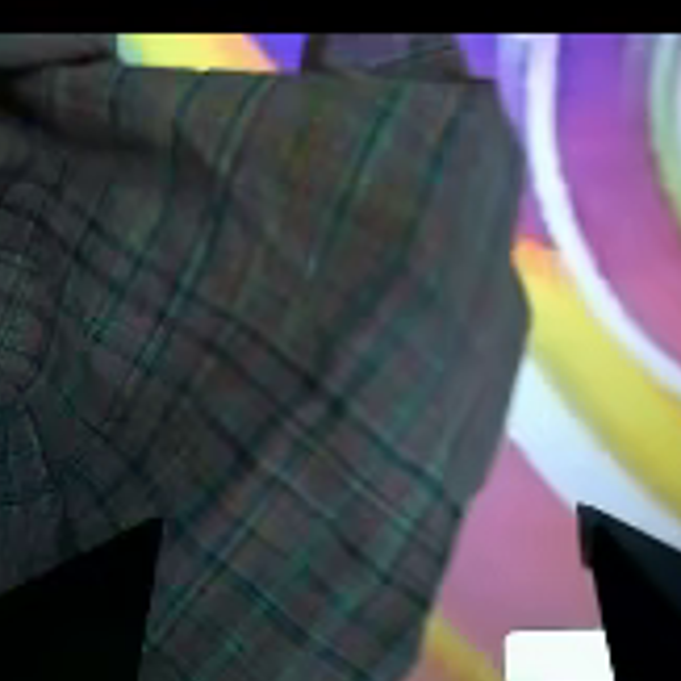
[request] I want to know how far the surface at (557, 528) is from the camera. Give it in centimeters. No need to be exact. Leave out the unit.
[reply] 28
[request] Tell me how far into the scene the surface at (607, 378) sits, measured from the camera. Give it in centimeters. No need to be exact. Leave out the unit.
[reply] 27
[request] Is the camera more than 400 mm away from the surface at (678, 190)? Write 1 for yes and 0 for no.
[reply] 0
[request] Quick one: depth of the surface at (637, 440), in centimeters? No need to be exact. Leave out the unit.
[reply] 28
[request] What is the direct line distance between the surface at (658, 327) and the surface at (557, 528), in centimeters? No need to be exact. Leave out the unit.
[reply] 6
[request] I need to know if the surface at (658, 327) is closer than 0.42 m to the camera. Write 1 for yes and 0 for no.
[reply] 1
